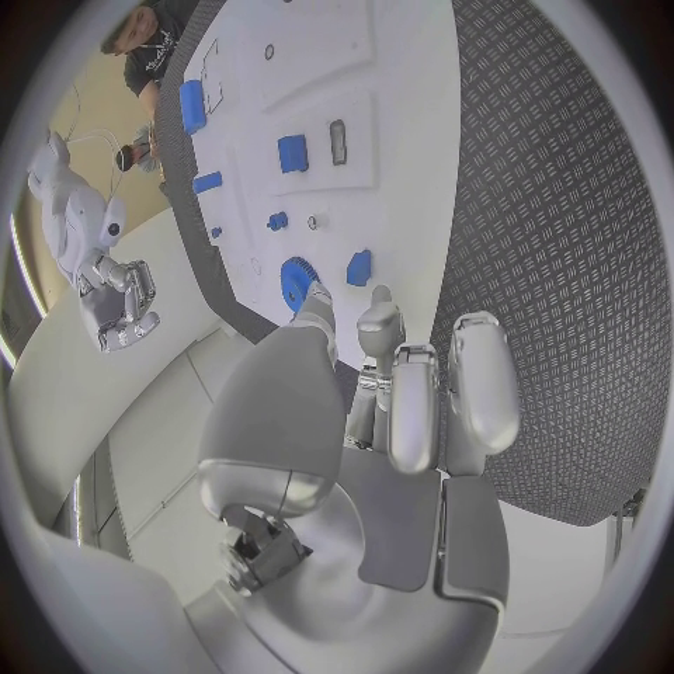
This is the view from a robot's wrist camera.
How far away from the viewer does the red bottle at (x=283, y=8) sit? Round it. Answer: Can't see any red bottle
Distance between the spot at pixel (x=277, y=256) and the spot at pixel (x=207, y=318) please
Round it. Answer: 138 centimetres
